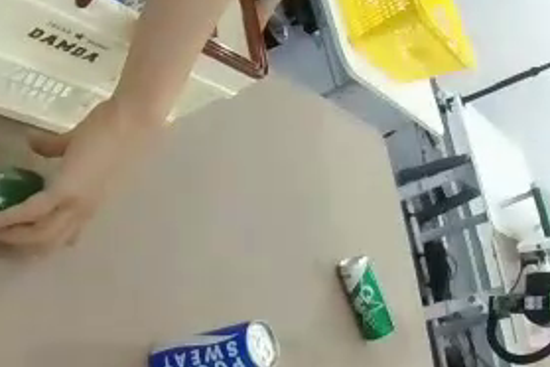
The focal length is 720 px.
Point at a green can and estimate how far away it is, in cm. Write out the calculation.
Position in the image: (359, 279)
Edges: (350, 257), (381, 337)
Apparent span = sqrt((381 - 350)**2 + (337 - 257)**2) = 86 px
Physical span ~ 13.7 cm
Distance = focal length * physical span / apparent span = 720 * 13.7 / 86 = 114.7 cm
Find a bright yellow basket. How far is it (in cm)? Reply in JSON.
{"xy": [403, 22], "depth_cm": 140.3}
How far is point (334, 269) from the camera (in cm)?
107.5
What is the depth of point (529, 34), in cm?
381.0
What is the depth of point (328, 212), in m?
1.116
